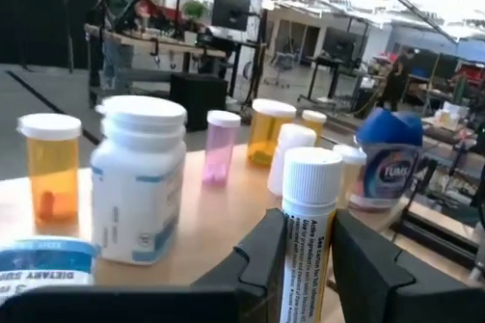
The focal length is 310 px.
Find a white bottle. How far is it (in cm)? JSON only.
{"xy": [140, 154], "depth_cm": 14.6}
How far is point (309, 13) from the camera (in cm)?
495.9
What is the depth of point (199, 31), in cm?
335.6
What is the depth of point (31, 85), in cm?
330.0
